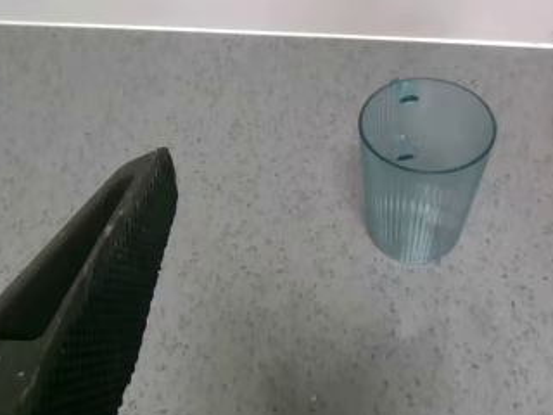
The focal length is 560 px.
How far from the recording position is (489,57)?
0.536 meters

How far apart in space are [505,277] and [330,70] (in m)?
0.272

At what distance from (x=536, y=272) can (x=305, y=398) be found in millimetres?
185

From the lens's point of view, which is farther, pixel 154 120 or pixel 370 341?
pixel 154 120

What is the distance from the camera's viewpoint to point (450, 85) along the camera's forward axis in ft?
1.163

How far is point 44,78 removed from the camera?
23.06 inches

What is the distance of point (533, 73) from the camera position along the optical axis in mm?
516

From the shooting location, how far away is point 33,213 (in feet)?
1.548

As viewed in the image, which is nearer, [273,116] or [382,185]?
[382,185]

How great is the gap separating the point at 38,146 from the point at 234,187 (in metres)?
0.192

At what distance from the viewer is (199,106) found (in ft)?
1.752

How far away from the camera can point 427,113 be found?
37.1cm

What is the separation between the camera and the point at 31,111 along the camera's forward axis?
1.822 feet

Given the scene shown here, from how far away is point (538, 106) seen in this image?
1.594 ft

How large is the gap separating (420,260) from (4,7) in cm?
54.1

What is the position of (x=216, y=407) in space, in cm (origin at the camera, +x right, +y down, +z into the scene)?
(-3.6, 12.4, 35.4)

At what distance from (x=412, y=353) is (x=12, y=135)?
40.7 cm

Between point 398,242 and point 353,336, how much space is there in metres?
0.070

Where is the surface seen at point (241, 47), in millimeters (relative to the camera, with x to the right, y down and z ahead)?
(-35, -167, 587)

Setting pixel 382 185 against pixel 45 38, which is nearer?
pixel 382 185

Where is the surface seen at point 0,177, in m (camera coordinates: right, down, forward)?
(-0.234, -0.026, 0.502)
